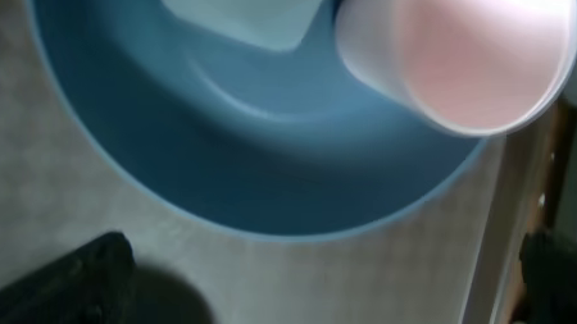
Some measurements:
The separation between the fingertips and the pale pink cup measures 9.0 cm.
